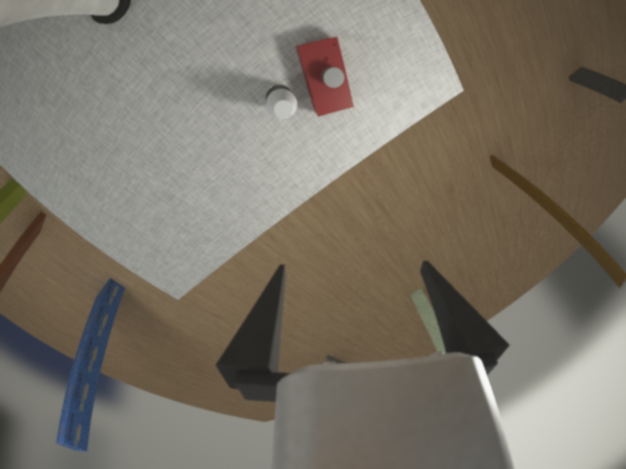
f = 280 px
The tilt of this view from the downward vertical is 40 degrees.
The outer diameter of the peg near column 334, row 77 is 3.8 cm.
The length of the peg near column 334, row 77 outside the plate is 2.7 cm.
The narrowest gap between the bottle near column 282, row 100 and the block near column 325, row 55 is 3.4 cm.
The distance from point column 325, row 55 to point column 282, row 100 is 13.9 cm.
